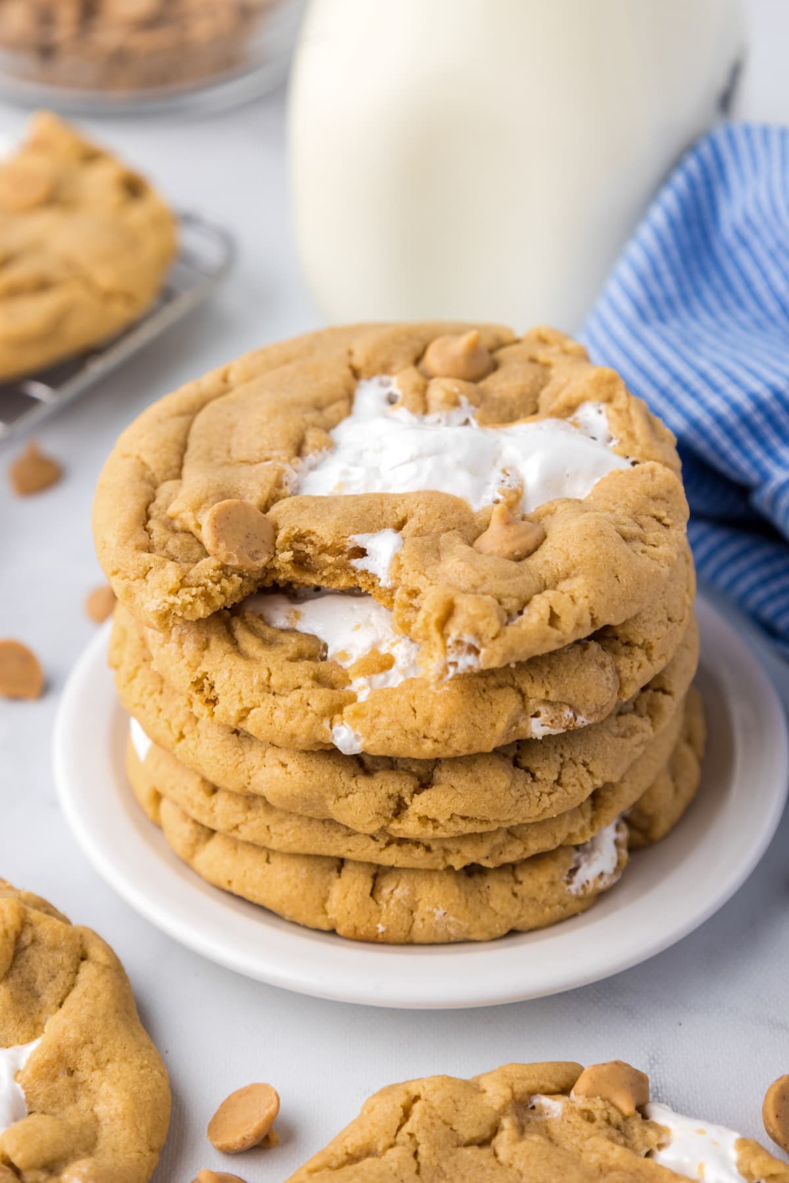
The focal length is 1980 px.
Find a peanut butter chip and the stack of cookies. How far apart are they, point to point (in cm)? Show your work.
Peanut butter chip: pixel (615, 1085), depth: about 29.1 cm
Stack of cookies: pixel (407, 626), depth: about 28.7 cm
Offset across the image: about 7.4 cm
Depth offset = 29.1 - 28.7 = 0.4 cm
Total distance = sqrt(offset across the image^2 + depth offset^2) = sqrt(7.4^2 + 0.4^2) = 7.4 cm
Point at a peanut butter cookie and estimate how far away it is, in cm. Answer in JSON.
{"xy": [401, 489], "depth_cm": 30.6}
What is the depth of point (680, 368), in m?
0.377
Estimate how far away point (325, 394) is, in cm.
32.7
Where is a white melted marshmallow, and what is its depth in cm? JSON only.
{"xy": [459, 453], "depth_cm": 30.9}
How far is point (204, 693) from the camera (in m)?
0.297
